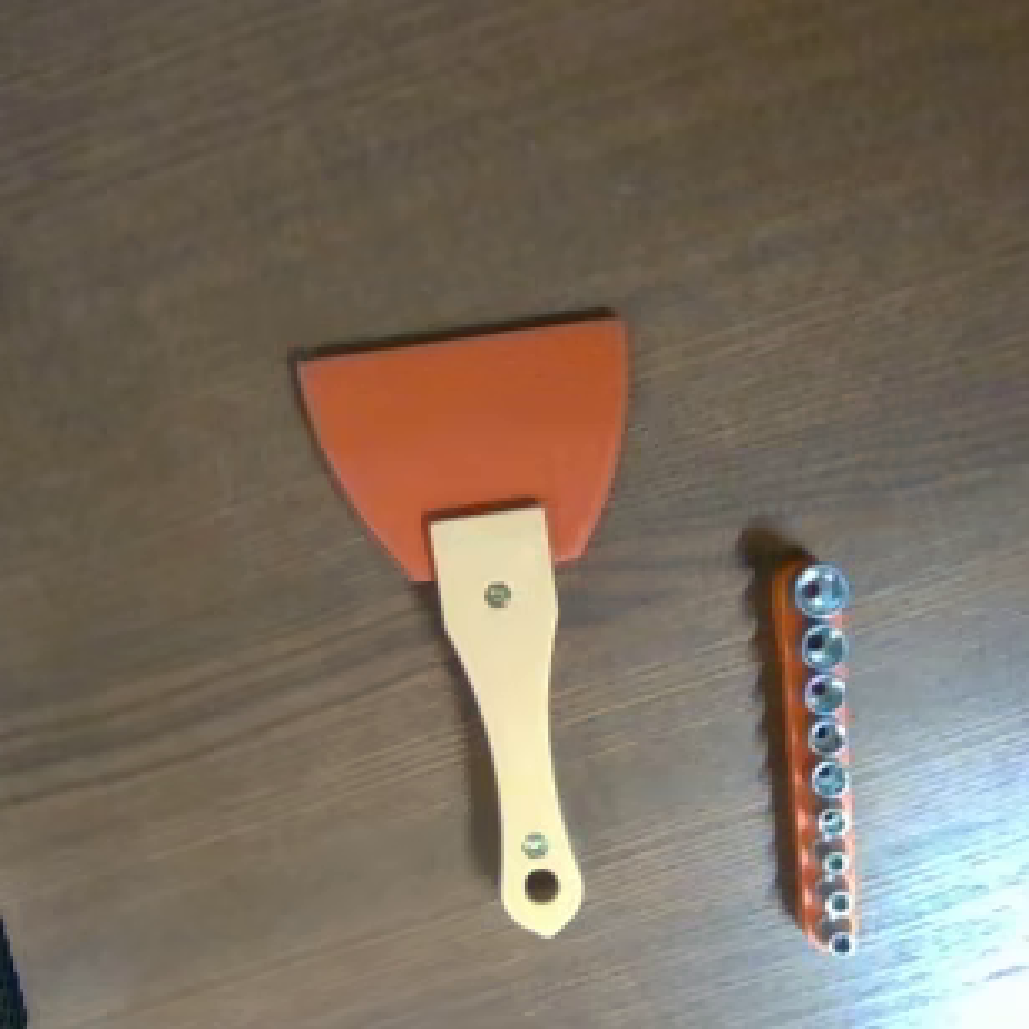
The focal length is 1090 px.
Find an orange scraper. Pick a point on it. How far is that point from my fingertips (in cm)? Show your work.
Where the fingertips would meet: pixel (522, 962), depth ≈ 9.5 cm
Orange scraper: pixel (462, 422), depth ≈ 32.4 cm
Forward = object depth − fingertip depth = 32.4 − 9.5 = 22.9 cm
Right of the fingertips ≈ -1.8 cm
Down from the fingertips ≈ -7.7 cm
Total distance = √(forward² + right² + down²) = √(22.9² + (-1.8)² + (-7.7)²) = 24.2 cm
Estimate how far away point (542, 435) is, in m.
0.325
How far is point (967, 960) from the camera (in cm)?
34.7
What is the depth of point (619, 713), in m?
0.339
